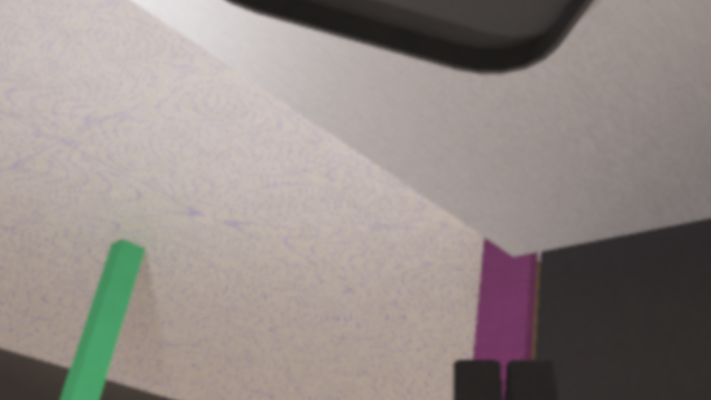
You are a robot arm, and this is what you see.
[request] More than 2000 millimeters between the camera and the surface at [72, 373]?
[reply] Yes
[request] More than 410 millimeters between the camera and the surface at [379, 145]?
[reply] Yes
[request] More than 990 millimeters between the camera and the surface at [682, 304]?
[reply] No
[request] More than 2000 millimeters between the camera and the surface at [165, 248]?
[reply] Yes
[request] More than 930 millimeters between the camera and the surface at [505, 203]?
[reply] No
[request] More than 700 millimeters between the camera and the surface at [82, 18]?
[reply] Yes
